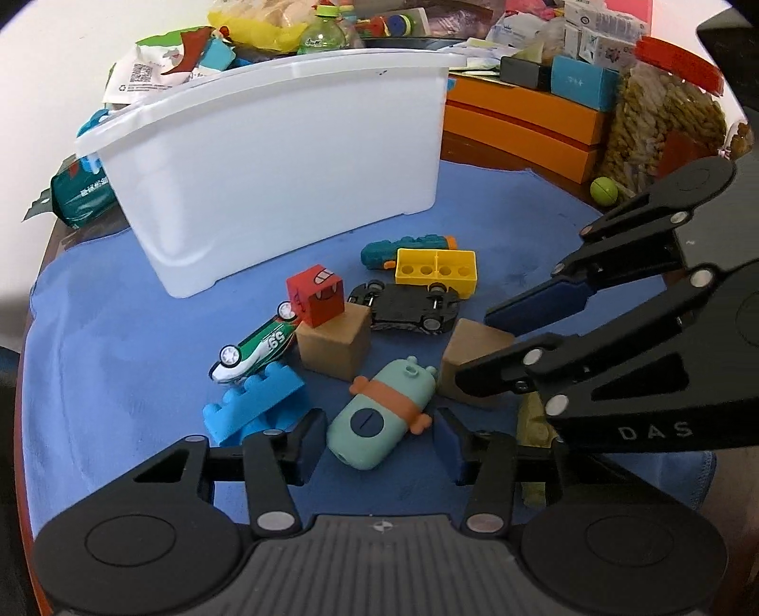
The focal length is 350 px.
Q: What's the depth of the teal toy at [408, 247] in this frame (cm)?
A: 23.0 centimetres
Q: Next: the yellow brick at [437, 270] or the small green ball at [604, 190], which is closer to the camera?
A: the yellow brick
Q: The blue brick at [256, 403] — depth (cm)?
A: 14.8 centimetres
Q: What is the true 3D distance from the small green ball at [604, 190] to the yellow brick at [437, 270] (cm)?
A: 27.2 centimetres
Q: The teal toy at [408, 247] and the blue cloth at [119, 332]: distance (cm)?
A: 21.8 centimetres
Q: Range to the black car at [408, 308] (cm)?
A: 19.8 centimetres
Q: What's the camera depth reading for the blue cloth at [119, 332] (cm)?
A: 20.7 centimetres
Q: What gripper opening do I need for the red cube at [316, 296] (cm)?
A: 2.8 centimetres
